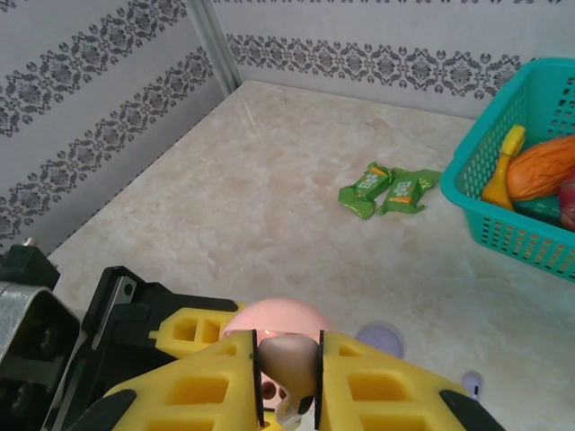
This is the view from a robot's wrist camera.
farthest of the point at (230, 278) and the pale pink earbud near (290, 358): point at (230, 278)
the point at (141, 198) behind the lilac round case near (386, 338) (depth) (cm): 26.7
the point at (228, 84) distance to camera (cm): 83.9
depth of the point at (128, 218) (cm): 61.6
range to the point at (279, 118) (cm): 68.6
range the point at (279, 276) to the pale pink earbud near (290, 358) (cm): 37.8
